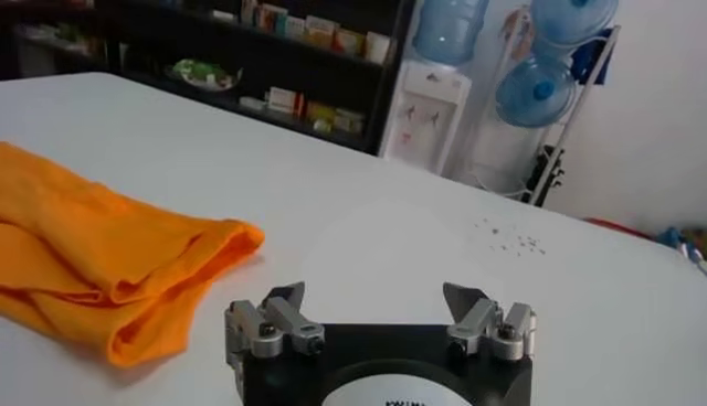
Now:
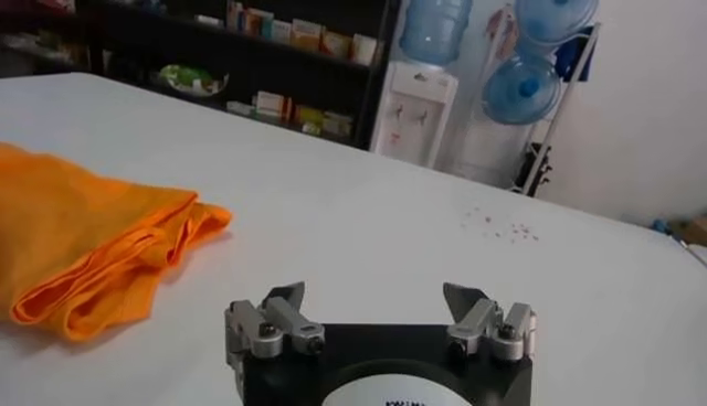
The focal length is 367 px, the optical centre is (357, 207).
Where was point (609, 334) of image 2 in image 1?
[612, 355]
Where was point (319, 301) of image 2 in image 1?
[326, 315]
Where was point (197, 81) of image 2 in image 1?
[210, 75]
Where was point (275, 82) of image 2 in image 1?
[288, 78]
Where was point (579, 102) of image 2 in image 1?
[594, 105]
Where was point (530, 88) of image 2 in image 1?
[545, 91]
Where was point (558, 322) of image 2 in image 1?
[561, 341]
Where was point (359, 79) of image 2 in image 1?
[371, 77]
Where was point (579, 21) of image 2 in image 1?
[598, 23]
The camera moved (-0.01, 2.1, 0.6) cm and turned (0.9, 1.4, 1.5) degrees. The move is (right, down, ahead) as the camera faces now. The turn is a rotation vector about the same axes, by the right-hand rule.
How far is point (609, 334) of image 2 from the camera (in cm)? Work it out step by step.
Same point in image 1: (612, 355)
Lens distortion: small
With the camera's turn undone = (612, 355) rotated by (-0.9, -1.4, -1.5) degrees = (604, 353)
Parallax in y = 353 - 334 = 19 px
Pixels from centre = 353 - 207 = 146 px
Depth = (focal length * move down - pixels from centre * move ahead) / parallax = (367 * 2.1 - 146 * 0.6) / 19 = (770.7 - 87.6) / 19 = 683.1 / 19 = 36.0 cm
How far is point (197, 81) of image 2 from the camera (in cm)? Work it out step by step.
Same point in image 1: (210, 75)
Lens distortion: small
With the camera's turn undone = (210, 75) rotated by (-0.9, -1.4, -1.5) degrees = (197, 84)
Parallax in y = 84 - 81 = 3 px, too small to triangulate
Estimated depth ~ 178.8 cm
